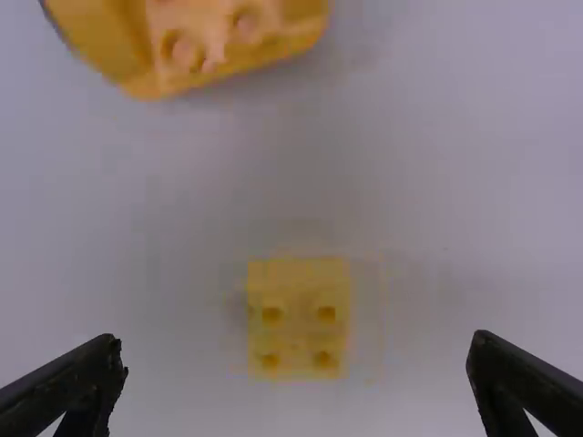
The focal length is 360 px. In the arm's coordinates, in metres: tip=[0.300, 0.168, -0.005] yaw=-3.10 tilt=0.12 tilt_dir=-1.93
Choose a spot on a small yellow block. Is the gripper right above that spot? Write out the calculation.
Small yellow block: at (298, 319)
Spot straight below the gripper: (293, 329)
Offset right in the image ≈ 0.002 m
Offset up in the image ≈ 0.003 m
Image right, in the arm's axes = (cos(yaw), sin(yaw)) = (cos(-3.10), sin(-3.10)) = (-0.999, -0.042)
Image up, in the arm's axes = (-sin(yaw), cos(yaw)) = (0.042, -0.999)
Move = offset right × image right + offset up × image up = 0.002 × (-0.999, -0.042) + 0.003 × (0.042, -0.999) = (-0.002, -0.003) m
Goal = tip + move = (0.300, 0.168) + (-0.002, -0.003) = (0.298, 0.165) m
Distance to move = √((-0.002)² + (-0.003)²) = 0.004 m
Lined up (within 0.02 m)? 0.004 < 0.02, so yes
